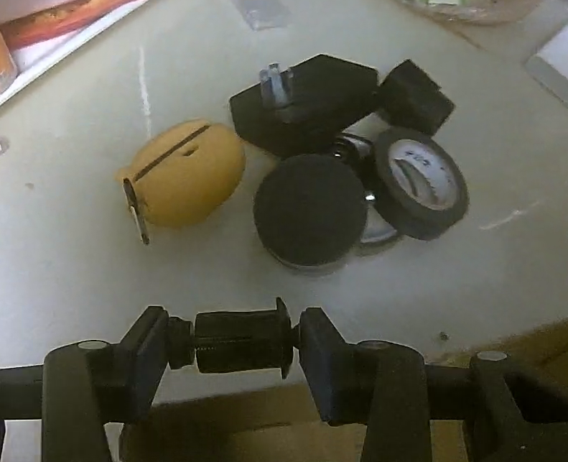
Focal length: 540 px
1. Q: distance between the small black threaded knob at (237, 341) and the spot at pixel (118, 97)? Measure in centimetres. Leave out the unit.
24.4
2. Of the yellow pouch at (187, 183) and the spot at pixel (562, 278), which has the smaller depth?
yellow pouch at (187, 183)
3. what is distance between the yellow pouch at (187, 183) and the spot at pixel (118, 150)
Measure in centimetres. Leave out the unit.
7.8
